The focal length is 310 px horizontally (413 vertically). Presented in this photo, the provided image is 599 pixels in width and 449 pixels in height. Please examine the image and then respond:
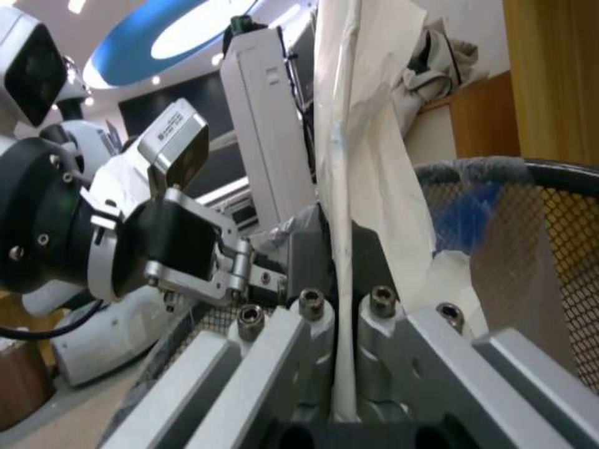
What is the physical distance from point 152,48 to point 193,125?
256.48 inches

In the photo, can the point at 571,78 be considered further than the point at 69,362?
No

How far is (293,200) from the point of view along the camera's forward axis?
2.060 m

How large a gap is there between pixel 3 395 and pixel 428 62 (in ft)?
6.477

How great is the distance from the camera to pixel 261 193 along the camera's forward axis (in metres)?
2.137

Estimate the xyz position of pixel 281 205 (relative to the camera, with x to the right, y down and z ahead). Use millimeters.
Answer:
(-131, -101, 2022)

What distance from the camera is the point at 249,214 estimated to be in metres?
3.262

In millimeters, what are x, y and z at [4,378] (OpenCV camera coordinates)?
(-1289, 498, 1314)

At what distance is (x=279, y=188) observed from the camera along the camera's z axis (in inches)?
79.02

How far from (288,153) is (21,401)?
1636 mm

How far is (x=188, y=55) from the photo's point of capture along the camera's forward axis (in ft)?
18.884

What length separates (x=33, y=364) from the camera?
1399mm

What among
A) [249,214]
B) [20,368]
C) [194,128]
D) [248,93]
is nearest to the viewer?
[194,128]

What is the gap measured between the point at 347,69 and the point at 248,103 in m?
1.861

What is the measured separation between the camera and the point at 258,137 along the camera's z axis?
1909 mm

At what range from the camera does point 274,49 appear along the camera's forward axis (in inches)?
75.33

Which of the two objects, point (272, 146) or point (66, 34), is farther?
point (66, 34)

